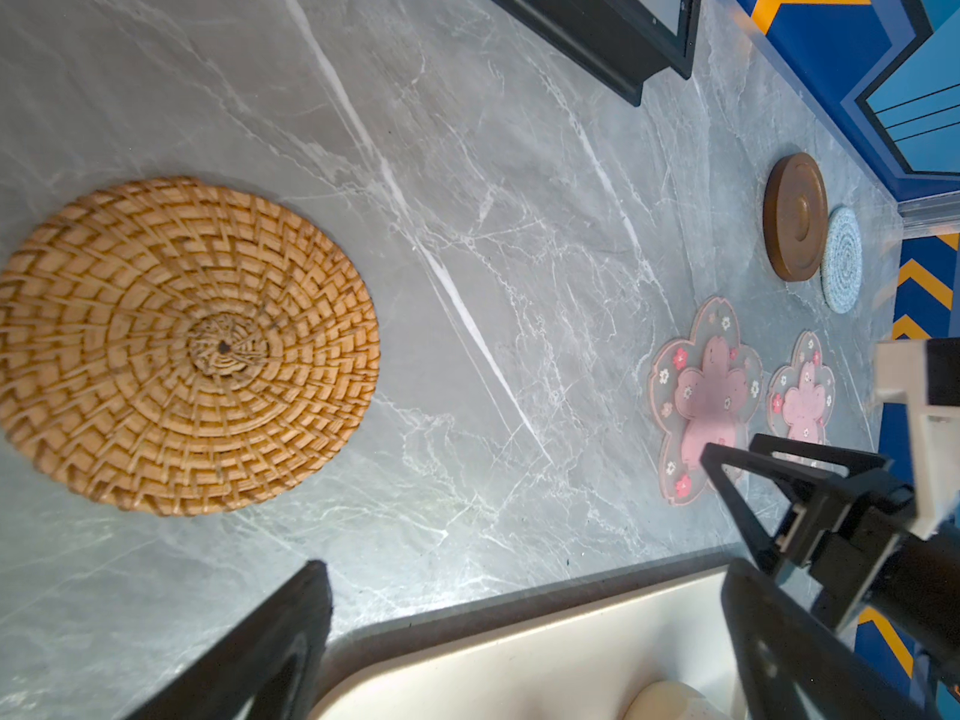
| the tan rattan coaster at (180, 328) ahead of fingertips along the approach axis | 6.6 centimeters |
| lateral correction for the tan rattan coaster | Left |
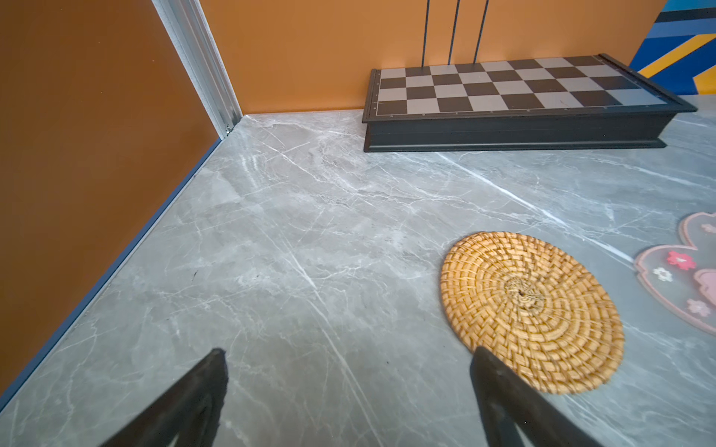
| the chessboard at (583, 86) ahead of fingertips along the approach axis | 25.6 centimeters |
| lateral correction for the tan rattan coaster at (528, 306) | Right |
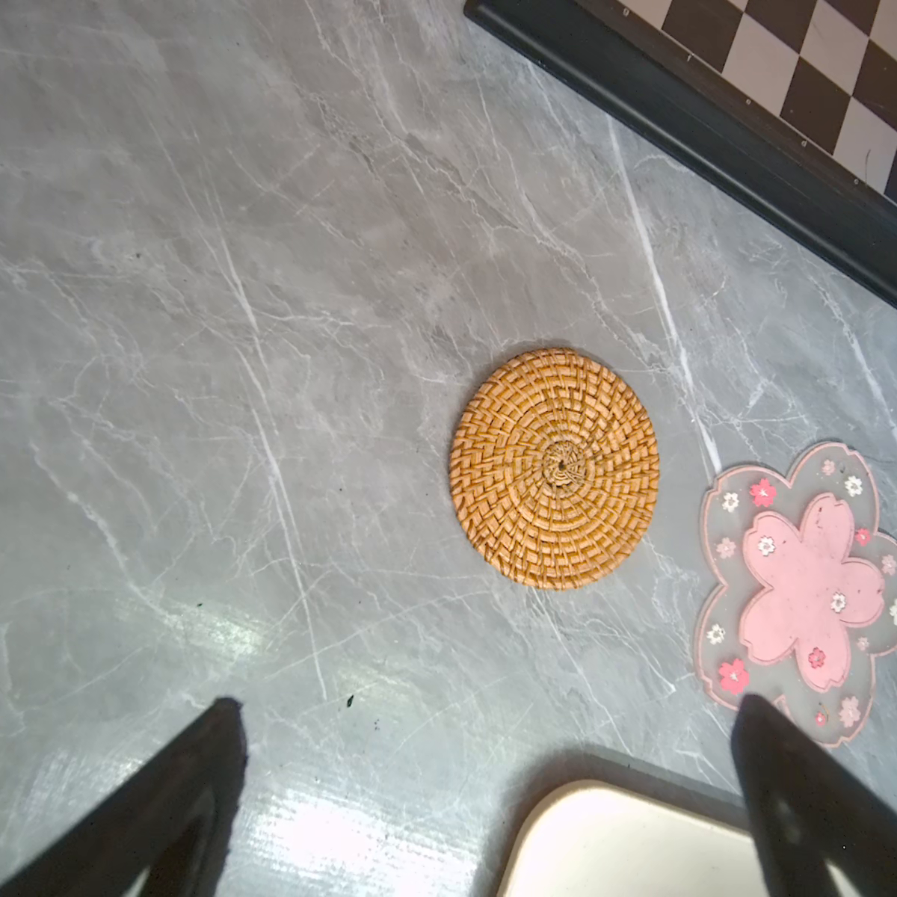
| the tan rattan coaster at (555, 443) ahead of fingertips along the approach axis | 15.6 centimeters |
| lateral correction for the tan rattan coaster | Right |
